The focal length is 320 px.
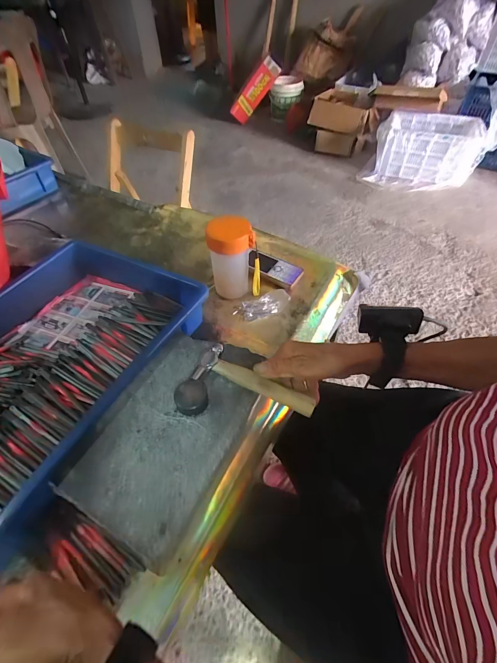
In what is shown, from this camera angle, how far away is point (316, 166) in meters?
2.085

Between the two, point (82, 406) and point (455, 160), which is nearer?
point (82, 406)

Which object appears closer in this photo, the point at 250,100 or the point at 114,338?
the point at 114,338

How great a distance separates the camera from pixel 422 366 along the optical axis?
347 mm

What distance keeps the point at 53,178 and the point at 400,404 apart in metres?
0.939

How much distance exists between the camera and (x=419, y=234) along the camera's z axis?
5.191 ft

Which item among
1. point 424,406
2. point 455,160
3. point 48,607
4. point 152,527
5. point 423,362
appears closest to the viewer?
point 48,607

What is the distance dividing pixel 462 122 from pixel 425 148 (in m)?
0.308

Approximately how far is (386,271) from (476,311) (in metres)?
0.374

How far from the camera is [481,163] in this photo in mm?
1887

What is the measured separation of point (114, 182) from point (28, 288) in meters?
0.838

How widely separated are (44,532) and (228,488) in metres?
0.199

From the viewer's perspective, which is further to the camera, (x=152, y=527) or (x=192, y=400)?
(x=192, y=400)

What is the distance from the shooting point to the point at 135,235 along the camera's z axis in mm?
707

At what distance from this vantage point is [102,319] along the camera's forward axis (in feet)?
1.586

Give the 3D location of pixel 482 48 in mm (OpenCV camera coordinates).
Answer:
(1271, -1537, 1749)

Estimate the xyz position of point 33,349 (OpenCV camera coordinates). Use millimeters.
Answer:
(-331, 28, 496)

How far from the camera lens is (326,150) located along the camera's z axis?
7.128 feet

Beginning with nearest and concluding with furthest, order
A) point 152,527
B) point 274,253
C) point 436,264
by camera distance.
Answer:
point 152,527 < point 274,253 < point 436,264

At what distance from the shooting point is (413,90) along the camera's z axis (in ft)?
6.059

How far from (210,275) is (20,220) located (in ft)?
1.586

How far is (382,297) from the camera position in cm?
132.0

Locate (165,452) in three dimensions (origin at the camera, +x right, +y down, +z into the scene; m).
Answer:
(-0.089, 0.131, 0.347)
